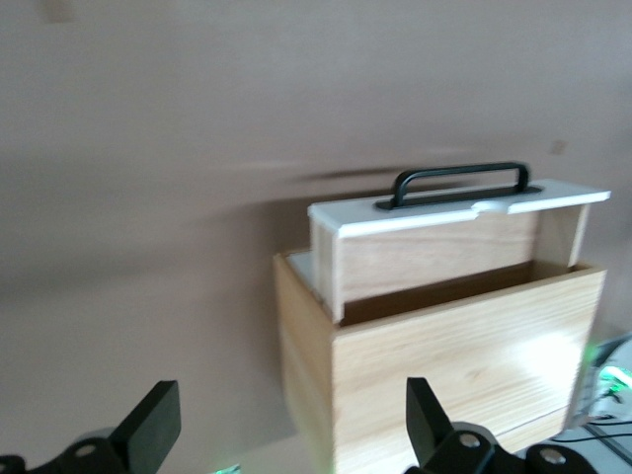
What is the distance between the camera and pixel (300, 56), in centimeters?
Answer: 43.9 cm or so.
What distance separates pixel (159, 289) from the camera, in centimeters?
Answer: Close to 47.6 cm.
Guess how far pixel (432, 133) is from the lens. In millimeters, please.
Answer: Estimated at 539 mm.
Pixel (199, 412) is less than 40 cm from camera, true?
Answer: No.
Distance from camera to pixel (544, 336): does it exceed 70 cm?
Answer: No.
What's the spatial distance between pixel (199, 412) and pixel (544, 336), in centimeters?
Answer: Approximately 47.5 cm.
